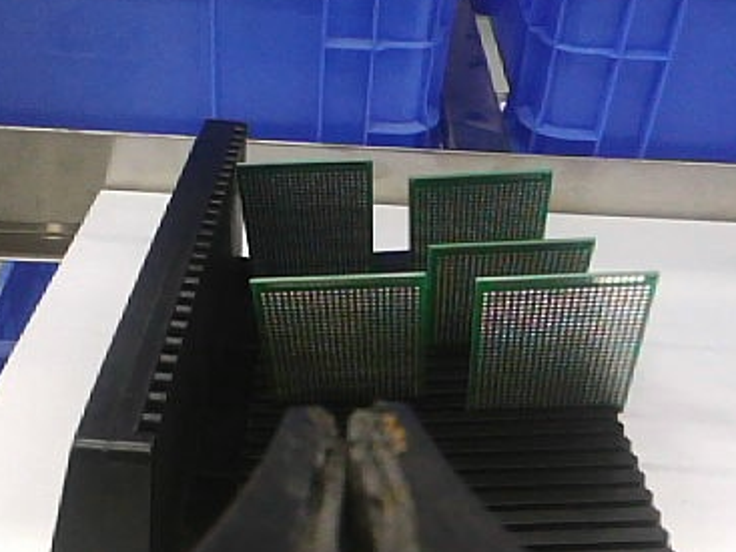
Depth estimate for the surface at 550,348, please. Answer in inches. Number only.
14.0
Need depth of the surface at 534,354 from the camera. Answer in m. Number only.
0.358
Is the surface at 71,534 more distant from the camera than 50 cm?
no
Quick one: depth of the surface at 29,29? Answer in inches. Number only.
21.5
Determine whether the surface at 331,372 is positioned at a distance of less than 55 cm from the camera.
yes
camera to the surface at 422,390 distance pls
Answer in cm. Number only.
38.4
